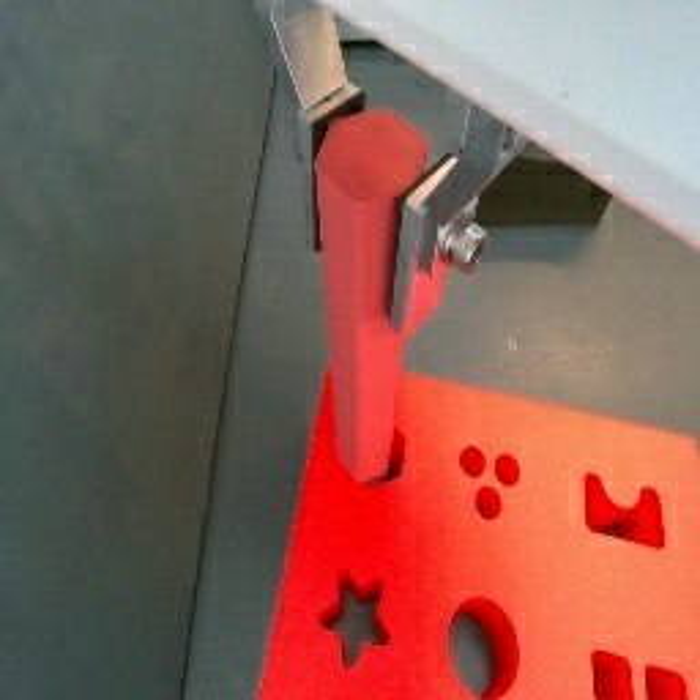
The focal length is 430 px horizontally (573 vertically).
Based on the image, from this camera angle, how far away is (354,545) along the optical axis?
240 mm

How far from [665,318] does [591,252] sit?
0.070 metres

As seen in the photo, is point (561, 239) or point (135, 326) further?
point (561, 239)

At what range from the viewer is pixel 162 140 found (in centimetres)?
34.8

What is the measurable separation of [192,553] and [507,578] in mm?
195

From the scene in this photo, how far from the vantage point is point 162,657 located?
251 millimetres

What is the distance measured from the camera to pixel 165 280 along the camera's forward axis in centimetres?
31.8

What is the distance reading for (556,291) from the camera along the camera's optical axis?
14.44 inches

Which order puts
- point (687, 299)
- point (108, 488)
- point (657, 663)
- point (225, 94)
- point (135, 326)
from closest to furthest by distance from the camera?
point (657, 663), point (108, 488), point (135, 326), point (687, 299), point (225, 94)

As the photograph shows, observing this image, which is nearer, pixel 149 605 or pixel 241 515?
pixel 149 605

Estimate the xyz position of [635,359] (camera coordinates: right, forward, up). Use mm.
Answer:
(234, 337, -4)

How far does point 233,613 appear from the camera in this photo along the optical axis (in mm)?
274

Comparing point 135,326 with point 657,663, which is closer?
point 657,663

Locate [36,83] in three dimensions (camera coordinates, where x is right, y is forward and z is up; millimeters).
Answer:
(-203, 283, 135)

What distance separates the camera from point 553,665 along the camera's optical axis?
213 millimetres

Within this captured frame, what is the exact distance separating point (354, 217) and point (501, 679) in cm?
21.0

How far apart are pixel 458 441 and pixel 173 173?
27.2 centimetres

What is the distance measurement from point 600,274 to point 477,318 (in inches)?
4.61

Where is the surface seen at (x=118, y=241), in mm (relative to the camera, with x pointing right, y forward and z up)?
(-156, 298, 58)

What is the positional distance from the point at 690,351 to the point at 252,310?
1.171 feet

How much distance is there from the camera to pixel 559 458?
0.838 ft

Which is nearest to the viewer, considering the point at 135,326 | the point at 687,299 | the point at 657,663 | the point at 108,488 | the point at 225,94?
the point at 657,663

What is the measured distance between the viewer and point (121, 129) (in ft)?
1.058
